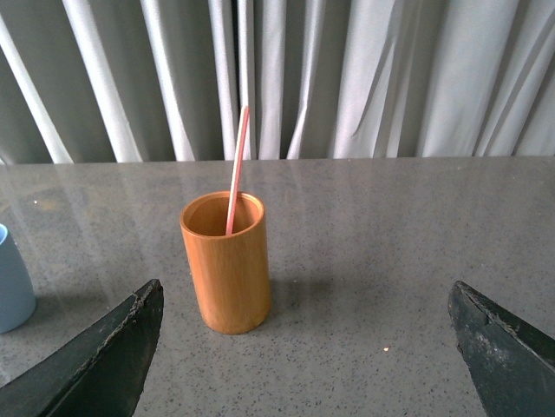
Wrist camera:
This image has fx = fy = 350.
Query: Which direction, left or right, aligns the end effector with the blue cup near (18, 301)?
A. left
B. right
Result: A
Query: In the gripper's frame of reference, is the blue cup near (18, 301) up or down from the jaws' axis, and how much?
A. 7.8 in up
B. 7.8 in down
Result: B
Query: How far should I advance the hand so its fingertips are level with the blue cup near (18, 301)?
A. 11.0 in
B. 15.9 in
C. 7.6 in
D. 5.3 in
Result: C
